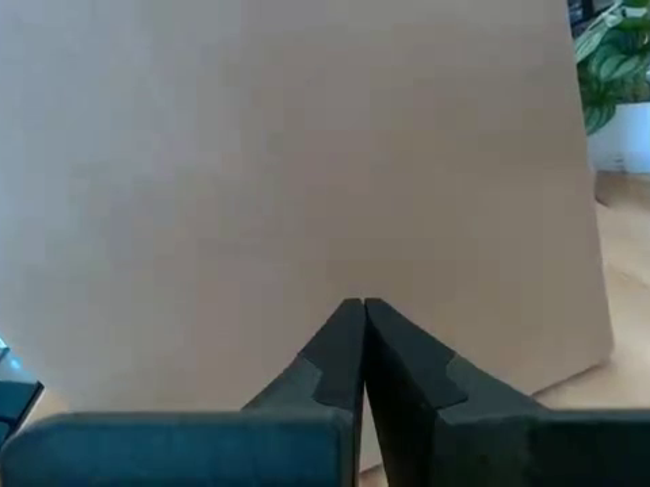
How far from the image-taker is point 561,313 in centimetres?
21.2

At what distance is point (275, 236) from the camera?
0.542ft

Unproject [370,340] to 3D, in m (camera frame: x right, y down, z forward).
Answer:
(0.009, 0.019, 0.086)

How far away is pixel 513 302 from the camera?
7.94 inches

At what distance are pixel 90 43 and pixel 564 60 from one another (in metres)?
0.164

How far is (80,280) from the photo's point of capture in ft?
0.520

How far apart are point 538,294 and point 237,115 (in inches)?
6.12

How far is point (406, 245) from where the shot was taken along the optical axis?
178 mm

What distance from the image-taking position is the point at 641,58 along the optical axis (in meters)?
0.334

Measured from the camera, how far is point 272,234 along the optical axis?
0.542 feet

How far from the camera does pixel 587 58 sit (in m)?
0.352

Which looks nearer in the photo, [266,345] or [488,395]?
[488,395]

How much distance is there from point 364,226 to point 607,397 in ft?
0.536

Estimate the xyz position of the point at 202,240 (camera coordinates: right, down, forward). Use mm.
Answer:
(-45, -1, 161)

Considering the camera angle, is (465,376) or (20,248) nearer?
(465,376)

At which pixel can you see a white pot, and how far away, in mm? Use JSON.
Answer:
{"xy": [637, 129], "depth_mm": 360}

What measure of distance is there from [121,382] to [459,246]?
0.150 m
